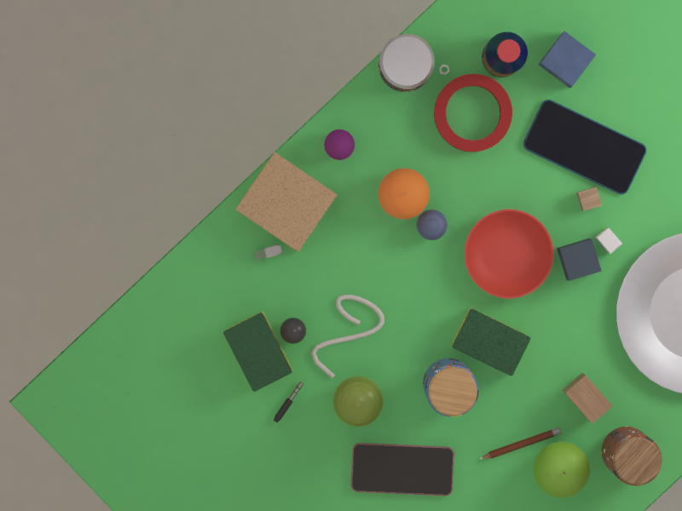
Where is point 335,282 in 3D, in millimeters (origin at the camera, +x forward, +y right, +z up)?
(3304, -8, -37)

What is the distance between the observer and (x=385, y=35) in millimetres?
4229

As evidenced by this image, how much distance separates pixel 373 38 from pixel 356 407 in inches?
45.36

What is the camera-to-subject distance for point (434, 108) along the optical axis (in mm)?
3295

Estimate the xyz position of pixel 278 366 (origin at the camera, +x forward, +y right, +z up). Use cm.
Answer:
(326.8, -8.6, -15.3)

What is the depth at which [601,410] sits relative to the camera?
3.260m

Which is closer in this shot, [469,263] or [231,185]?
[469,263]

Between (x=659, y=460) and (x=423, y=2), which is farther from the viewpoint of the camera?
(x=423, y=2)

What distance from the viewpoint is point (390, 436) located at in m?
3.310

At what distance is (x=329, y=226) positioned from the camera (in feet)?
10.835

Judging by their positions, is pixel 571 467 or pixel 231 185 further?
pixel 231 185

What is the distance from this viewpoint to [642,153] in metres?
3.291

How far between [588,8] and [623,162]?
0.219 meters

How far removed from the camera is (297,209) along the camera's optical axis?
3.261 m

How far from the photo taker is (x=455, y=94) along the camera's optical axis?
3298mm

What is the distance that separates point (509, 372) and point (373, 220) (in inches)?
11.16

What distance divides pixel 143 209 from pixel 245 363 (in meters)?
1.021
